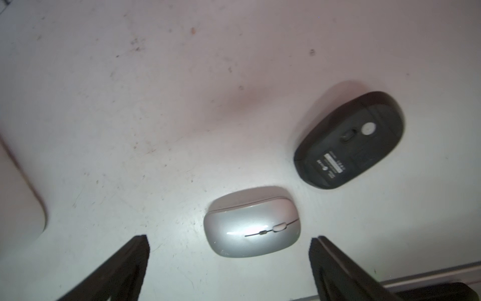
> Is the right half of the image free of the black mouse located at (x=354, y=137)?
No.
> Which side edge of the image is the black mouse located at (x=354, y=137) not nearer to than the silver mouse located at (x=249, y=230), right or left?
Left.
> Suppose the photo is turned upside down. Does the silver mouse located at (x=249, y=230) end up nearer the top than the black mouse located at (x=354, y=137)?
Yes.
